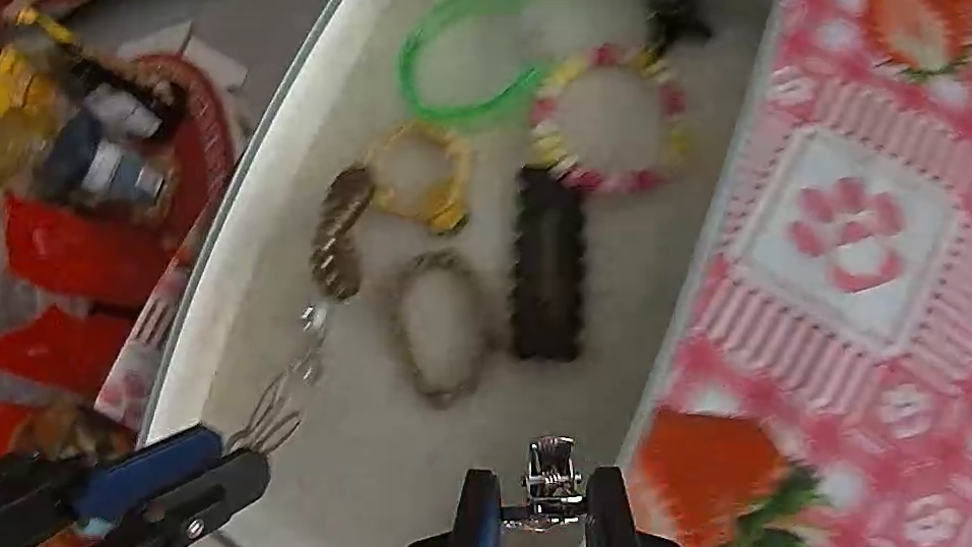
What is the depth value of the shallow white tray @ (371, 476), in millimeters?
about 248 mm

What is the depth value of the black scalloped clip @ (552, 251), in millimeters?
about 236 mm

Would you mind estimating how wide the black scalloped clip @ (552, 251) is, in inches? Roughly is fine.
about 1 in

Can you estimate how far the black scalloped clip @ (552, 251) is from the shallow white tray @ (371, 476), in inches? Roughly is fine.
about 5 in

